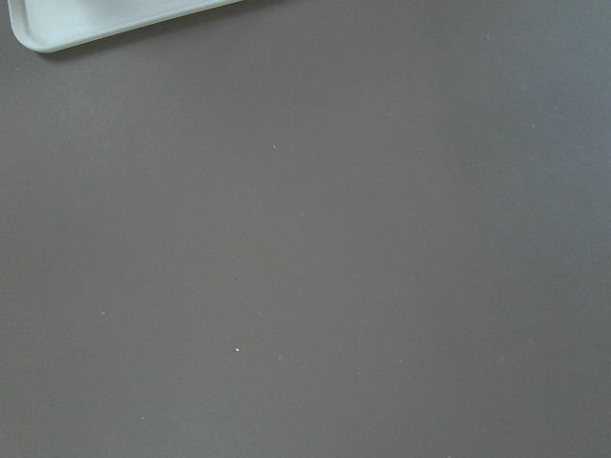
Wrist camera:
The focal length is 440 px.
Estimate depth: the spot at (285,115).
[A] 0.400 m [B] 0.204 m
A
Need depth of the spot at (151,33) from the camera.
[A] 0.784 m [B] 1.474 m [C] 0.417 m
C
Find the distance between the spot at (299,437) and the camera.
[A] 0.052 m [B] 0.194 m [C] 0.375 m [D] 0.100 m
C
Checking: how far is the spot at (135,100) from my camera right now?
[A] 0.845 m [B] 0.413 m [C] 0.202 m
B
Give the depth of the spot at (528,35) relative to the camera.
[A] 1.332 m [B] 0.387 m [C] 0.717 m
B
